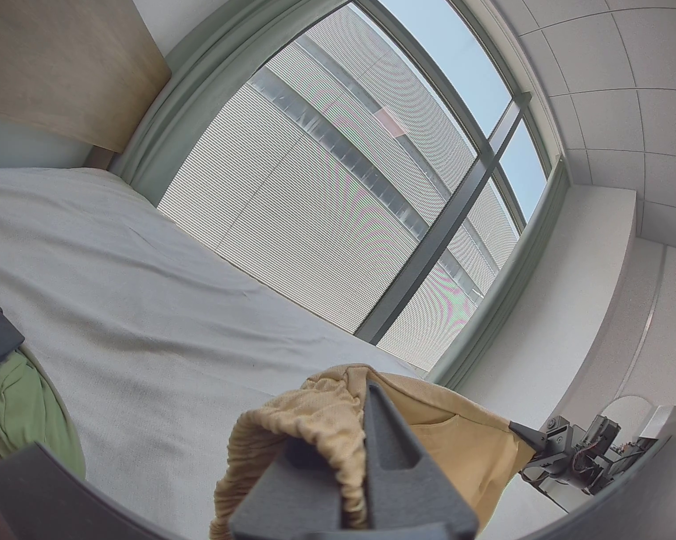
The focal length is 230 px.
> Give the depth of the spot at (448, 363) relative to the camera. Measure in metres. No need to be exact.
1.6
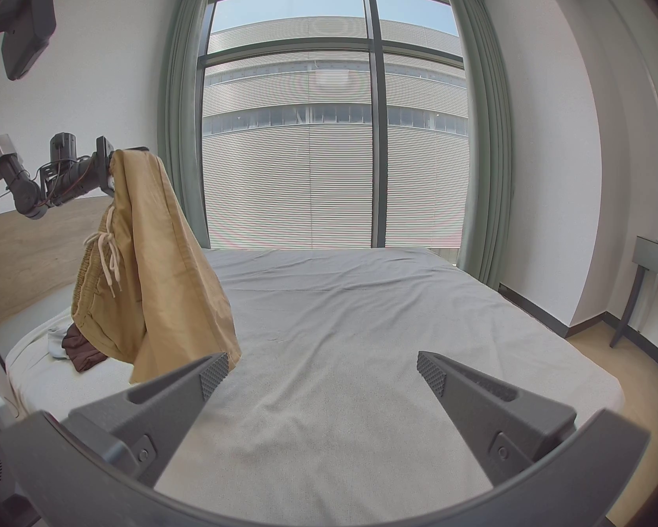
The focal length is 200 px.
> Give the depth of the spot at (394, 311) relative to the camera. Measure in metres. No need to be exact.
0.7
